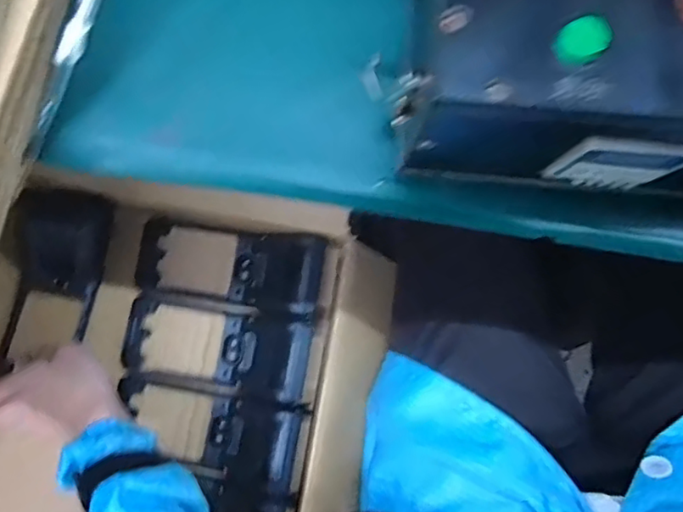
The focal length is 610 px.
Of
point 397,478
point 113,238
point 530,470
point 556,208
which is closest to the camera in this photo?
point 556,208

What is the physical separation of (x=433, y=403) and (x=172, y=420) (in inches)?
9.68

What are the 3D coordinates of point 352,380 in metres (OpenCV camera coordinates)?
(0.010, 0.115, 0.562)

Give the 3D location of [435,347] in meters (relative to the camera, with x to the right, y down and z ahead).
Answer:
(0.079, 0.078, 0.520)

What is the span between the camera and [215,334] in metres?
0.579

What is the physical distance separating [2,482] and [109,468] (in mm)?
218

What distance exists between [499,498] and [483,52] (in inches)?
13.55

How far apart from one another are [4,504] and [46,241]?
0.839 ft

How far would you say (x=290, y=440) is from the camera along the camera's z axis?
51.8cm

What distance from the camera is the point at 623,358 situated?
701 mm

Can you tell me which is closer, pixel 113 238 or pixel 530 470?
pixel 530 470

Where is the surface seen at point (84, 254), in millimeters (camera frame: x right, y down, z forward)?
(-239, -1, 552)

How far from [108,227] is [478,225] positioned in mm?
367

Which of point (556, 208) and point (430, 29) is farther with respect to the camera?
point (556, 208)

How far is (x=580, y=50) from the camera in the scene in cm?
22.4

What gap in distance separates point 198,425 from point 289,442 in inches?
3.96

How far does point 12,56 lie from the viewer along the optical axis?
28.3cm

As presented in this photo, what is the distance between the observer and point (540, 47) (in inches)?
9.13

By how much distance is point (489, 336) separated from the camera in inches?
20.36

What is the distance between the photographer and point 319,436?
53.2cm

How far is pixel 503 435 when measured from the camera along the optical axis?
47.3 cm

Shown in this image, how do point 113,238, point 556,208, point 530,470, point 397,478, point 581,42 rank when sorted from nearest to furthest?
point 581,42
point 556,208
point 530,470
point 397,478
point 113,238

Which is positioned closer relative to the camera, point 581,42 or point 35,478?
point 581,42
